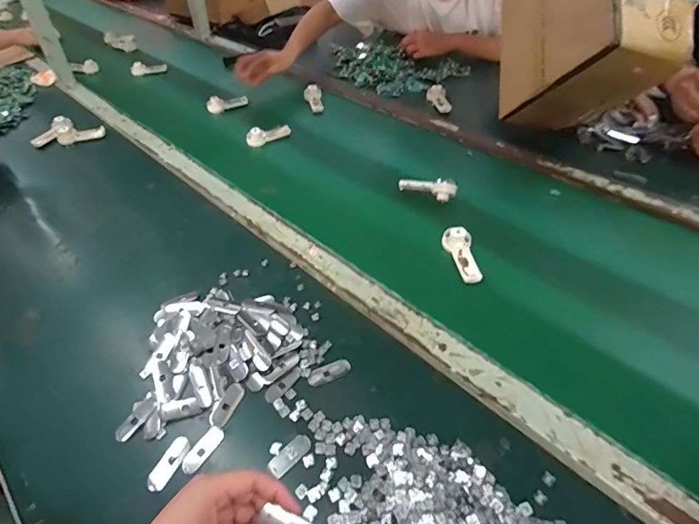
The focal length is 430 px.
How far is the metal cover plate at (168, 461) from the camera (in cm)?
44.6
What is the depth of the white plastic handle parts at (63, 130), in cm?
94.7
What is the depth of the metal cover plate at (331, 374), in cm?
51.0
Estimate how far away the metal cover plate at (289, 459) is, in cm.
44.4
